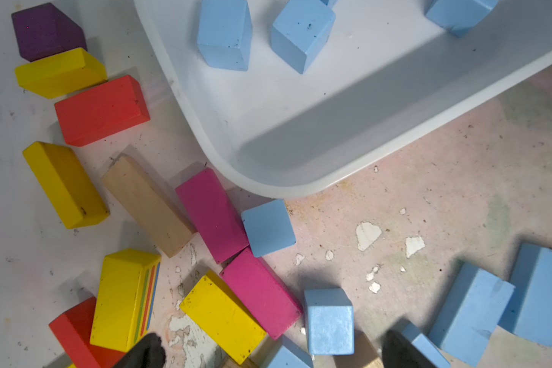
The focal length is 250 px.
Along where the gripper points, the separation between its tips and the white tub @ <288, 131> is 12.6 centimeters.
Along where the gripper points, the separation between its tips and the wooden block @ <128, 182> is 10.7 centimeters.
To grasp the wooden block @ <128, 182>, the jaws have to slide left.
Relative to where the gripper currently aims, the white tub lies 1.3 centimeters to the right and 3.8 centimeters up.
